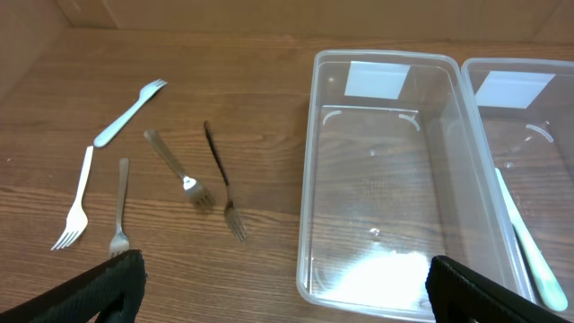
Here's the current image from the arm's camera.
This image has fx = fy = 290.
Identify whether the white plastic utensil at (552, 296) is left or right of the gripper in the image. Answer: Pretty sure it's right.
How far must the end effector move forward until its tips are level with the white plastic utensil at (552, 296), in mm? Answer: 147 mm along the approach axis.
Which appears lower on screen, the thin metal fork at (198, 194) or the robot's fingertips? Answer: In the picture, the robot's fingertips appear lower than the thin metal fork at (198, 194).
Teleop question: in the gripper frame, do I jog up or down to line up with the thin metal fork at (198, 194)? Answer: It's down in the gripper's frame.
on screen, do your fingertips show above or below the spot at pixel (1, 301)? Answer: The fingertips appear above the spot at pixel (1, 301) in the picture.
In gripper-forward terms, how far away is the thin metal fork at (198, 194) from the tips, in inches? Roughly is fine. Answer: Approximately 10 in.
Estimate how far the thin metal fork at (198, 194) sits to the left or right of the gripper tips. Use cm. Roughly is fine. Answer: Best guess: 12 cm to the left.
